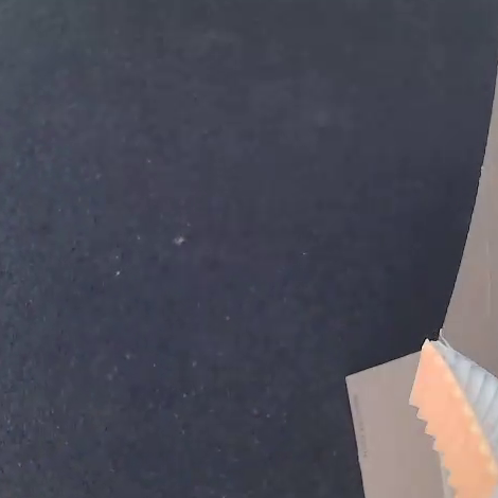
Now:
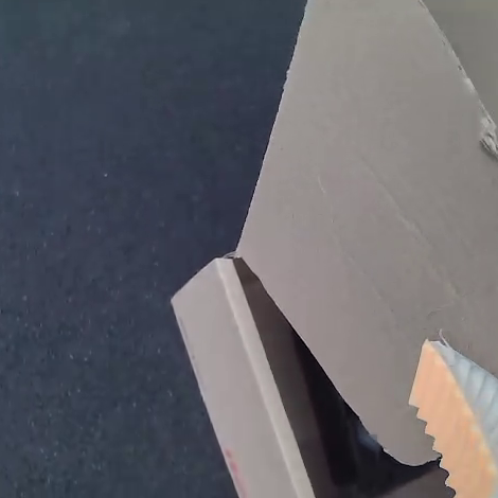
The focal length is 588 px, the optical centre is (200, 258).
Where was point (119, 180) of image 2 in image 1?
[314, 261]
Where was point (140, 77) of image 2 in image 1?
[337, 169]
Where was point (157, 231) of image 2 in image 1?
[342, 311]
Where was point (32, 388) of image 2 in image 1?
[214, 436]
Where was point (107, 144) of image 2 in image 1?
[306, 226]
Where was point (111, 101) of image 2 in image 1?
[312, 186]
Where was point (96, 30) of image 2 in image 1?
[300, 116]
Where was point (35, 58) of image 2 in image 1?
[244, 133]
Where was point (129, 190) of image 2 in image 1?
[323, 271]
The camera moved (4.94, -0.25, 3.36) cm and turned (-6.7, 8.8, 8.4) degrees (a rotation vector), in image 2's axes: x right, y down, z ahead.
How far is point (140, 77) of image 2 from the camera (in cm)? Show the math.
In image 1: (337, 169)
Lens distortion: too large to triangulate
Depth by eye: about 29.3 cm
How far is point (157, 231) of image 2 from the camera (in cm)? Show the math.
In image 1: (342, 311)
Lens distortion: too large to triangulate
Depth by eye: about 27.6 cm
